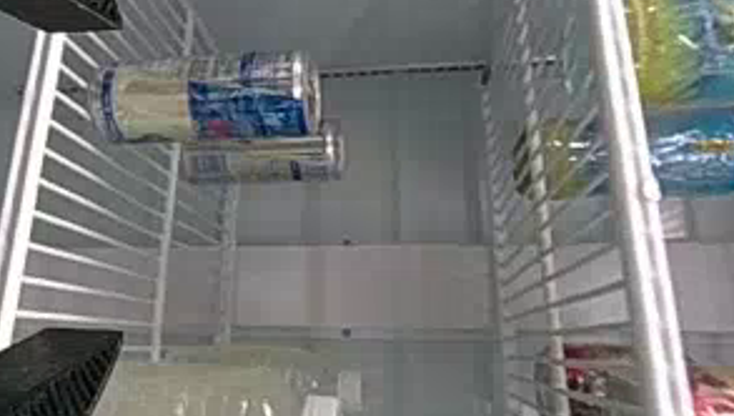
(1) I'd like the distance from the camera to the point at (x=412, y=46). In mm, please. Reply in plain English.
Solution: 547 millimeters.
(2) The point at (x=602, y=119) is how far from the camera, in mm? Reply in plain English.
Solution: Around 237 millimeters.
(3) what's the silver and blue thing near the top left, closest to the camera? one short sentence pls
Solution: it's a drink can.
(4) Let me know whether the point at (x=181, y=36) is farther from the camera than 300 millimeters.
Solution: yep
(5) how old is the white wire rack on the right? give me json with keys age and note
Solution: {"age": null, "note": "can't tell the rack's age from a photo"}
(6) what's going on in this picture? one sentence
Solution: it's a sideways-looking view of white wire racks in a grey interior, with a couple of metal cans on one and some colorful items off to the right.
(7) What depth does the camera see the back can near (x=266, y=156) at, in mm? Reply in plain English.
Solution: About 432 millimeters from the camera.
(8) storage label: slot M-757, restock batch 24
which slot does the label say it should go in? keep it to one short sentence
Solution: it should go in slot M-757.
